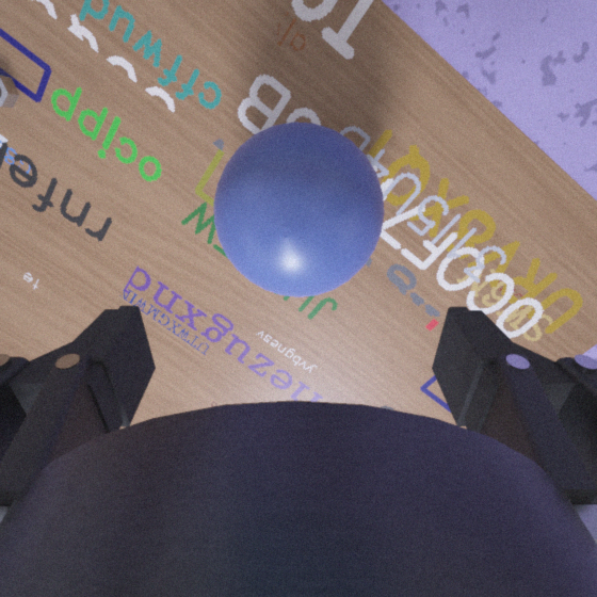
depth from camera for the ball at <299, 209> About 115mm.
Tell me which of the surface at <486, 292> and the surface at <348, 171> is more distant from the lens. The surface at <486, 292>.
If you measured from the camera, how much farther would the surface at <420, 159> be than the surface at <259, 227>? About 45mm.
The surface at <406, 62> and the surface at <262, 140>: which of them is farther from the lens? The surface at <406, 62>.
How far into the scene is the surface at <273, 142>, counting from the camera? About 120mm.
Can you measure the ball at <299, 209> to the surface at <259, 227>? About 14mm.
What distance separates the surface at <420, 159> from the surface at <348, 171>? About 62mm.
